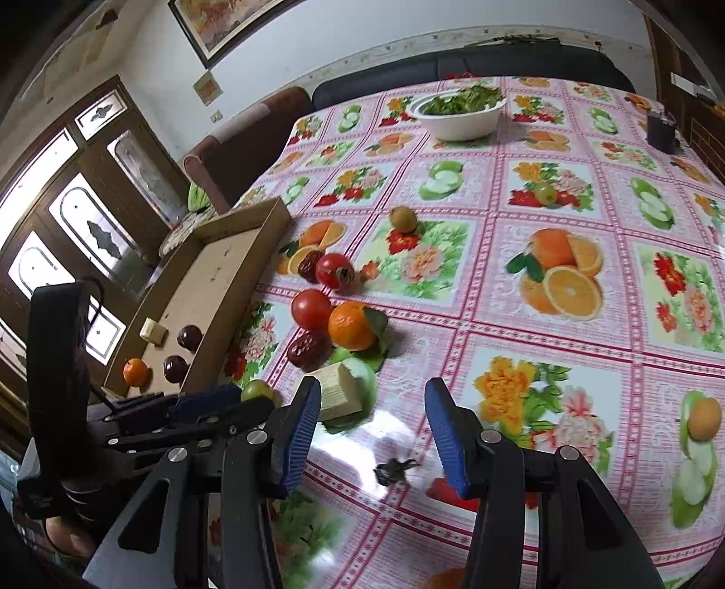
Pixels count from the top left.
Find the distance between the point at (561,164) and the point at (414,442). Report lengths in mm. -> 319
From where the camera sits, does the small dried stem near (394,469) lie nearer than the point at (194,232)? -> Yes.
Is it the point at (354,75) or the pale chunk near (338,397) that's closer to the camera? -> pale chunk near (338,397)
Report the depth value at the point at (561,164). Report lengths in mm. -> 228
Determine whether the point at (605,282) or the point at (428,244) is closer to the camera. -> point at (605,282)
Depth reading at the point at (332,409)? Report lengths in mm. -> 151
